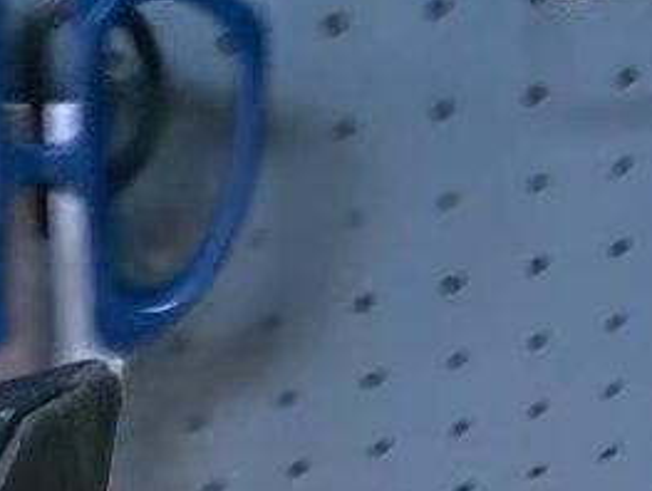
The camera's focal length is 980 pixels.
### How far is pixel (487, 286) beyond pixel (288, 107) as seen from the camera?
3.7cm

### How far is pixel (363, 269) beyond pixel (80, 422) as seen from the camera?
16.8cm

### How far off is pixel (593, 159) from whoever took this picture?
26.0cm

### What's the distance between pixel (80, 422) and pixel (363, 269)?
17.2cm

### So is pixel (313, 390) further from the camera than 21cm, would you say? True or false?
true

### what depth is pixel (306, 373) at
27.2cm

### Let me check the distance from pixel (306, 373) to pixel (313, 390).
0.7cm

